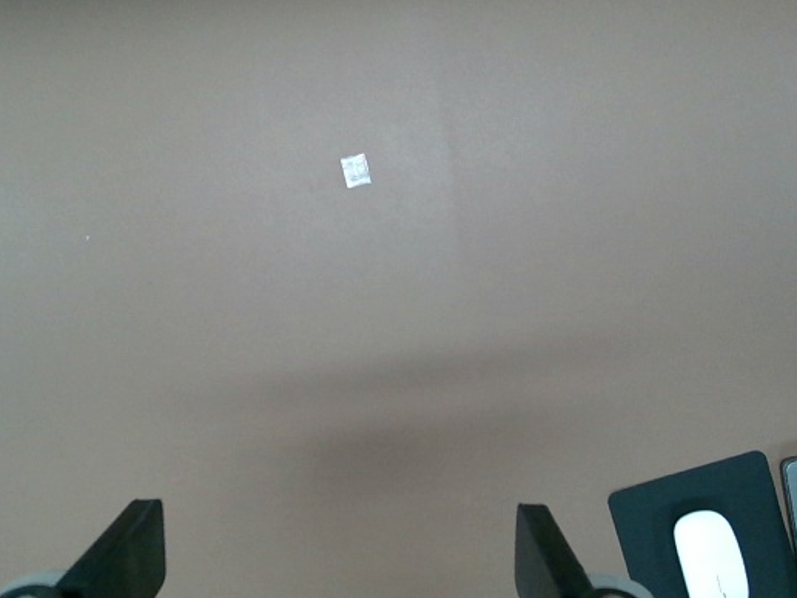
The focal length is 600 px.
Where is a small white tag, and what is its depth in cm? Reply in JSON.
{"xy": [356, 170], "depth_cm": 58.5}
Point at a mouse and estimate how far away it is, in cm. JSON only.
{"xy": [712, 563], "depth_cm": 58.6}
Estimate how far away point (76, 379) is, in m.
0.61
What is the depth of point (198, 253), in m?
0.60
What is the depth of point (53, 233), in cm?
60.1
